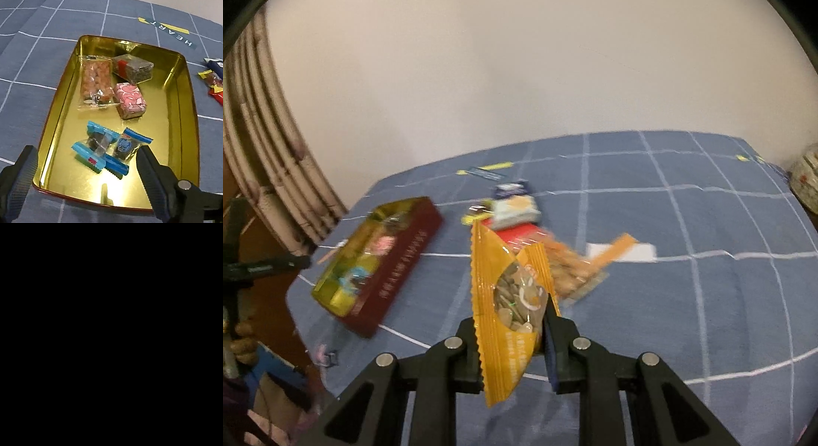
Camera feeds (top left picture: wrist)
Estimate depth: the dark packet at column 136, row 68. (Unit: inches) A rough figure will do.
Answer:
10 in
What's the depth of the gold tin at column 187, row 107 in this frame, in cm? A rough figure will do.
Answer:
23 cm
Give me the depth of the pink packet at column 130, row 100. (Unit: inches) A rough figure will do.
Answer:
10 in
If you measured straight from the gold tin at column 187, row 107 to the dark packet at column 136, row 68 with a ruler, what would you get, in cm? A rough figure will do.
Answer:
9 cm
